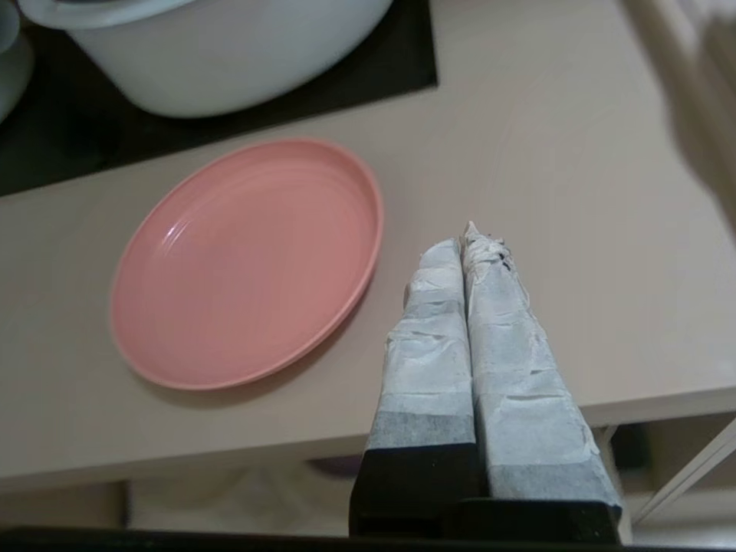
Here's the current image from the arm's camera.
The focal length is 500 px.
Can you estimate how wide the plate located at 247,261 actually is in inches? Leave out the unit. 7.6
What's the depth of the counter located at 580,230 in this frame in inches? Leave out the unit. 11.8
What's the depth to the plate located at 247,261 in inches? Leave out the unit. 14.0
